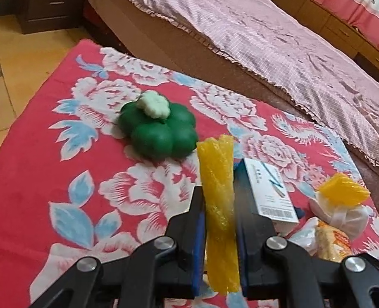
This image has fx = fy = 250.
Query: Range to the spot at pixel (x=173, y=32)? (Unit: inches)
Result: It's about 37.0 in away.
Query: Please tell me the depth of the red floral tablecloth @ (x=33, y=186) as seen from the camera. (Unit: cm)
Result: I'd say 19.8 cm.
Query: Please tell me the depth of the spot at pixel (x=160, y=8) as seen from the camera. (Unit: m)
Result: About 0.961 m from the camera.
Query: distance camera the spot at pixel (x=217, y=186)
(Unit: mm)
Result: It's roughly 108 mm from the lens.
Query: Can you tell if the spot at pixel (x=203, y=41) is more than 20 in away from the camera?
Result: yes
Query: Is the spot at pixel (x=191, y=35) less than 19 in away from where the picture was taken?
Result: no
